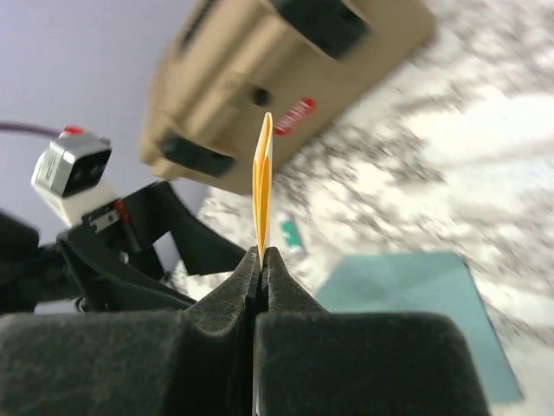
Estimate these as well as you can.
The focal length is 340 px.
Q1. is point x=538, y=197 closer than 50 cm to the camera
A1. Yep

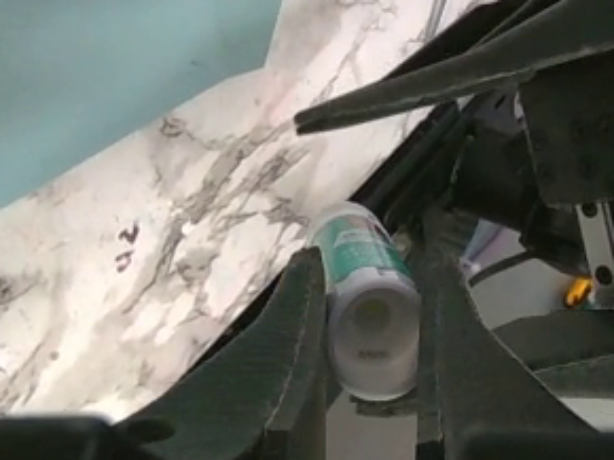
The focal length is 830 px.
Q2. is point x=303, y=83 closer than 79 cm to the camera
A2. Yep

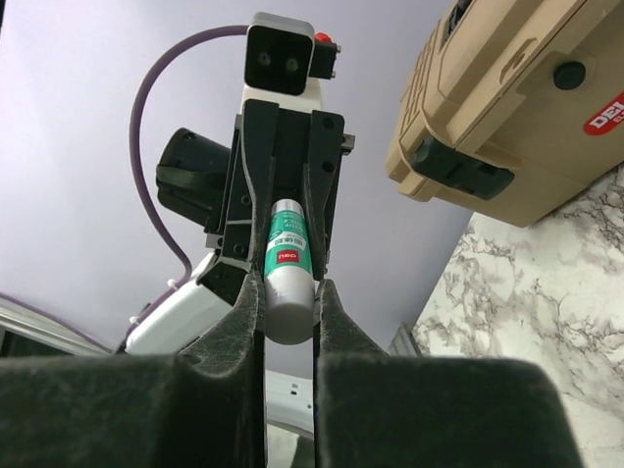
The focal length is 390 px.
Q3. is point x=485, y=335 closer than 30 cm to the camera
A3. Nope

